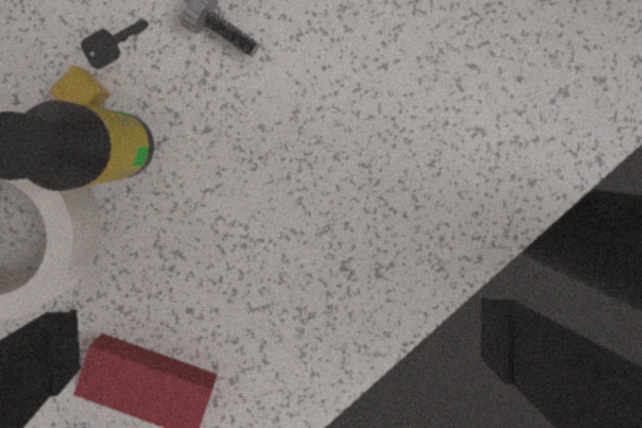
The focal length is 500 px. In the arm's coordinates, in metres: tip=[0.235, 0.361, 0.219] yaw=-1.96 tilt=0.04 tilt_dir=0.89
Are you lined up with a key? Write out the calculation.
Key: pixel (109, 44)
Where the gripper would land: (287, 214)
Gap right in the picture: about -0.122 m
Gap up in the picture: about 0.125 m
Picture right, in the arm's axes = (cos(yaw), sin(yaw)) = (cos(-1.96), sin(-1.96)) = (-0.379, -0.925)
Picture up, in the arm's axes = (-sin(yaw), cos(yaw)) = (0.925, -0.379)
Move = gap right * picture right + gap up * picture up = -0.122 * (-0.379, -0.925) + 0.125 * (0.925, -0.379) = (0.162, 0.065) m
Goal = tip + move = (0.235, 0.361) + (0.162, 0.065) = (0.397, 0.426) m
Length of the move = sqrt(0.162^2 + 0.065^2) = 0.175 m
Lined up (within 0.02 m)? 0.175 >= 0.02, so no
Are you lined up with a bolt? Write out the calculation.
Bolt: pixel (207, 16)
Where the gripper would land: (287, 214)
Gap right in the picture: about -0.049 m
Gap up in the picture: about 0.137 m
Picture right, in the arm's axes = (cos(yaw), sin(yaw)) = (cos(-1.96), sin(-1.96)) = (-0.379, -0.925)
Picture up, in the arm's axes = (-sin(yaw), cos(yaw)) = (0.925, -0.379)
Move = gap right * picture right + gap up * picture up = -0.049 * (-0.379, -0.925) + 0.137 * (0.925, -0.379) = (0.145, -0.007) m
Goal = tip + move = (0.235, 0.361) + (0.145, -0.007) = (0.380, 0.354) m
Length of the move = sqrt(0.145^2 + (-0.007)^2) = 0.145 m
Lined up (within 0.02 m)? 0.145 >= 0.02, so no
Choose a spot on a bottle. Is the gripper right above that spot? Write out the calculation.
Bottle: pixel (64, 145)
Where the gripper would land: (287, 214)
Gap right in the picture: about -0.103 m
Gap up in the picture: about 0.053 m
Picture right, in the arm's axes = (cos(yaw), sin(yaw)) = (cos(-1.96), sin(-1.96)) = (-0.379, -0.925)
Picture up, in the arm's axes = (-sin(yaw), cos(yaw)) = (0.925, -0.379)
Move = gap right * picture right + gap up * picture up = -0.103 * (-0.379, -0.925) + 0.053 * (0.925, -0.379) = (0.088, 0.075) m
Goal = tip + move = (0.235, 0.361) + (0.088, 0.075) = (0.323, 0.436) m
Length of the move = sqrt(0.088^2 + 0.075^2) = 0.116 m
Lined up (within 0.02 m)? 0.116 >= 0.02, so no
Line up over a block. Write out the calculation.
Block: pixel (145, 385)
Where the gripper would land: (287, 214)
Gap right in the picture: about -0.102 m
Gap up in the picture: about -0.112 m
Picture right, in the arm's axes = (cos(yaw), sin(yaw)) = (cos(-1.96), sin(-1.96)) = (-0.379, -0.925)
Picture up, in the arm's axes = (-sin(yaw), cos(yaw)) = (0.925, -0.379)
Move = gap right * picture right + gap up * picture up = -0.102 * (-0.379, -0.925) + (-0.112) * (0.925, -0.379) = (-0.065, 0.137) m
Goal = tip + move = (0.235, 0.361) + (-0.065, 0.137) = (0.170, 0.498) m
Length of the move = sqrt((-0.065)^2 + 0.137^2) = 0.152 m
Already lined up (within 0.02 m)? 0.152 >= 0.02, so no
